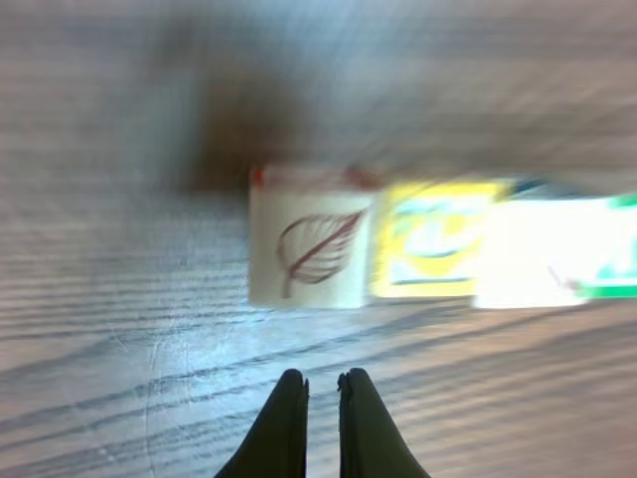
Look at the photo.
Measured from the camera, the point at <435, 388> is 161 millimetres away.
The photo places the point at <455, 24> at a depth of 119 millimetres.
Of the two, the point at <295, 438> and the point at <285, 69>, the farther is the point at <285, 69>.
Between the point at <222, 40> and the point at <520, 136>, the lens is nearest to the point at <222, 40>.
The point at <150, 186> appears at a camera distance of 121 millimetres.
